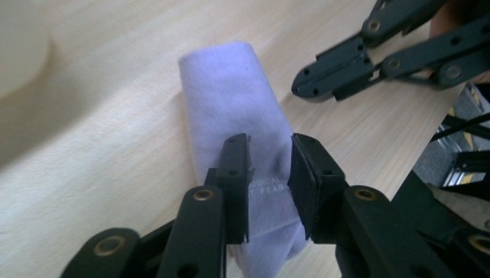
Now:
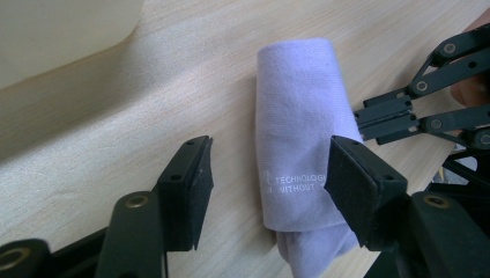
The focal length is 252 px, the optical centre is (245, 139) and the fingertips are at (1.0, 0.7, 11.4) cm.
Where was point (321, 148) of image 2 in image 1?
[256, 152]
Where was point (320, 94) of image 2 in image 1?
[244, 99]
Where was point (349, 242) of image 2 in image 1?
[299, 240]
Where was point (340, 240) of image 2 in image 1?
[289, 241]
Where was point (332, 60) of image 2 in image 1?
[251, 63]
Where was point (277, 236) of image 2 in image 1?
[231, 249]
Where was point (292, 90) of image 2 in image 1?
[215, 99]
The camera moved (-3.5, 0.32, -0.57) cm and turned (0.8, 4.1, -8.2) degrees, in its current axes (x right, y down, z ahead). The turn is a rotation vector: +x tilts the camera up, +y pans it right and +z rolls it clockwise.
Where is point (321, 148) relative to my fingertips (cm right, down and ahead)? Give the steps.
Match in image 1: (256, 152)
Lens distortion: small
With the camera's turn undone = (256, 152) rotated by (-0.8, -4.1, 8.2) degrees = (236, 156)
Shift in x = 236 − 321 = -85 px
Pixels from centre = 236 − 245 = -9 px
Depth = (focal length × move right − pixels from centre × move ahead) / shift = (252 × (-3.5) − (-9) × (-0.57)) / (-85) = (-882 − 5.13) / (-85) = -887.13 / (-85) = 10.4 cm
Right of the camera = (x − centre x) × depth / focal length = (321 − 245) × 10.4 / 252 = 3.1 cm
Down from the camera = (y − centre y) × depth / focal length = (148 − 139) × 10.4 / 252 = 0.4 cm
From the fingertips = (right, down, depth) − fingertips = (3.1, 0.4, 10.4) − (1.0, 0.7, 11.4) = (2.1, -0.3, -1.0) cm
Between the fingers? maybe
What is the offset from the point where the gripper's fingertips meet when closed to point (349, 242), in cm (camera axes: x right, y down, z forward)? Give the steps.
Match in image 1: (299, 240)
Lens distortion: small
With the camera's turn undone = (299, 240) rotated by (-0.8, -4.1, 8.2) degrees = (266, 248)
Shift in x = 266 − 349 = -83 px
Pixels from centre = 266 − 245 = 21 px
Depth = (focal length × move right − pixels from centre × move ahead) / shift = (252 × (-3.5) − 21 × (-0.57)) / (-83) = (-882 − (-11.97)) / (-83) = -870.03 / (-83) = 10.5 cm
Right of the camera = (x − centre x) × depth / focal length = (349 − 245) × 10.5 / 252 = 4.3 cm
Down from the camera = (y − centre y) × depth / focal length = (242 − 139) × 10.5 / 252 = 4.3 cm
From the fingertips = (right, down, depth) − fingertips = (4.3, 4.3, 10.5) − (1.0, 0.7, 11.4) = (3.3, 3.6, -0.9) cm
Between the fingers? no
